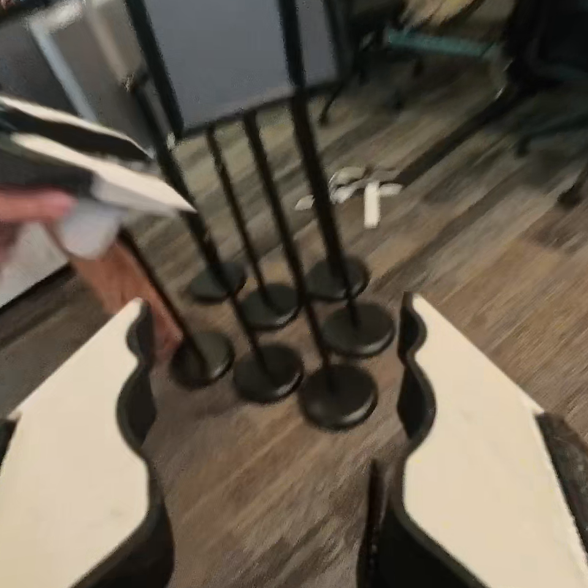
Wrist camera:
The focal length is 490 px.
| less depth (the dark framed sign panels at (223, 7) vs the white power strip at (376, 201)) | The dark framed sign panels. |
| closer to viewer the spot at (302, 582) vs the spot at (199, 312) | The spot at (302, 582). |
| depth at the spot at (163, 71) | 80.4 cm. |
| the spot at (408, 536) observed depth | 6.7 cm. |
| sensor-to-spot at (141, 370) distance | 9.9 cm. |
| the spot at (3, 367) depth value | 206.0 cm. |
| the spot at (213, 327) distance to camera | 188.7 cm. |
